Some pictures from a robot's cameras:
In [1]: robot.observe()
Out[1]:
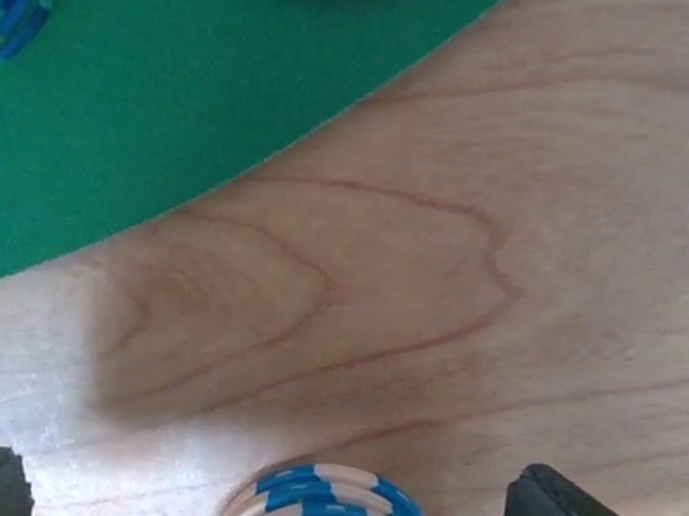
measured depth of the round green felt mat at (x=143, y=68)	0.095m
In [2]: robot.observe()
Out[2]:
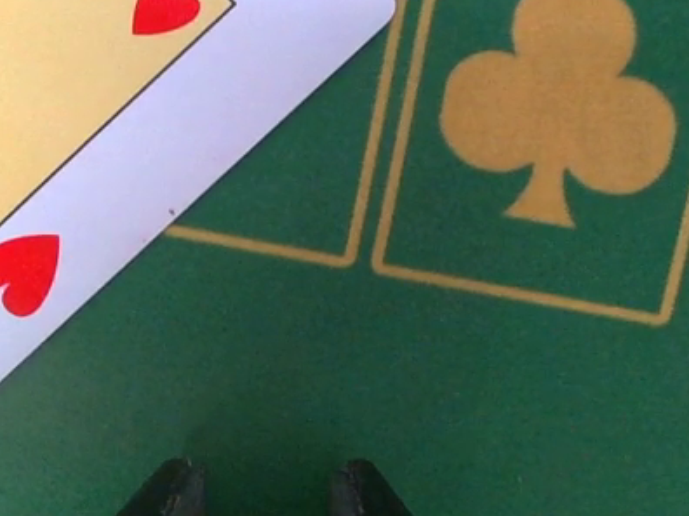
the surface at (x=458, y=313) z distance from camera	0.098m
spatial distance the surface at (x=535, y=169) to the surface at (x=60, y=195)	0.065m
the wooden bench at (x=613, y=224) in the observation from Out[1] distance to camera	0.107m
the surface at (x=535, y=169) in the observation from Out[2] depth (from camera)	0.098m
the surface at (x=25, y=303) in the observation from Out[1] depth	0.104m
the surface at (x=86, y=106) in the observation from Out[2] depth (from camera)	0.088m
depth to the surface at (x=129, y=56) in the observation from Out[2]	0.089m
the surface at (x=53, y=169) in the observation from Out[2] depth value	0.089m
